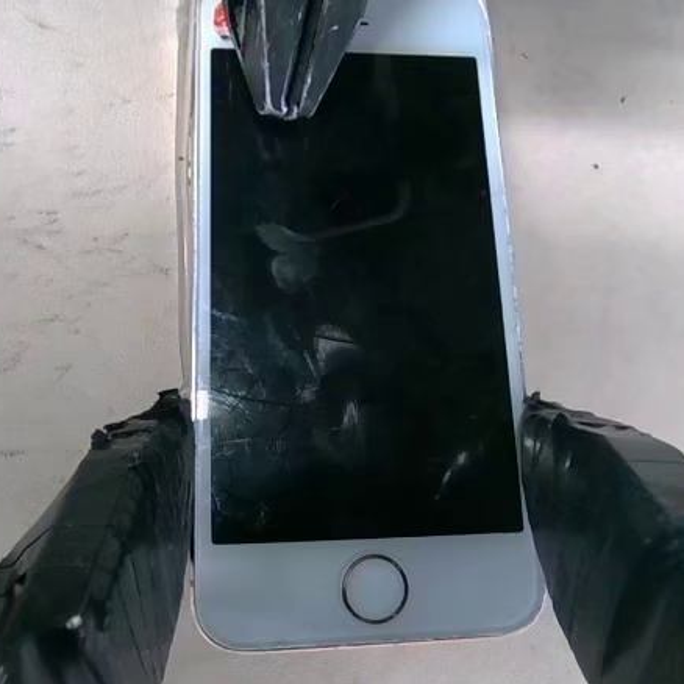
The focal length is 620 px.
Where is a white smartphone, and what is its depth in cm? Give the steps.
Position in the image: (353, 358)
Edges: (186, 326), (514, 314)
Size in the image = √((514 - 186)² + (326 - 314)²) = 328 px
Physical size ≈ 5.5 cm
Distance from the camera = focal length · physical size / size in the image = 620 · 5.5 / 328 = 10.4 cm
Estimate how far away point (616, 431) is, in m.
0.08
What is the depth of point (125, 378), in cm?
10.9
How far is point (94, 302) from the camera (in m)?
0.11
